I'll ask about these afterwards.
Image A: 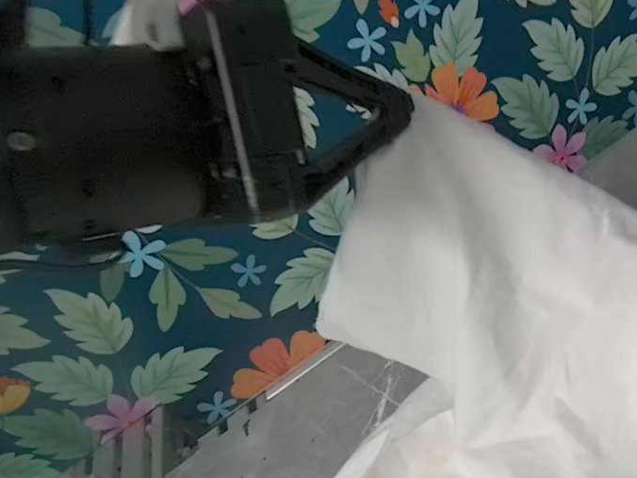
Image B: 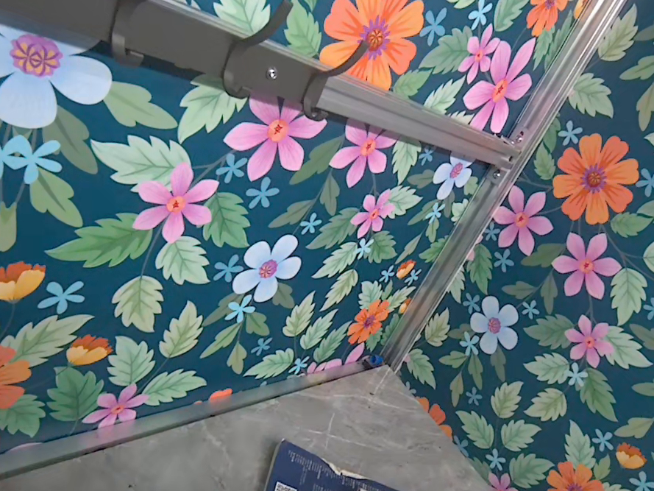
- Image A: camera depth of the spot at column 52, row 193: 214mm
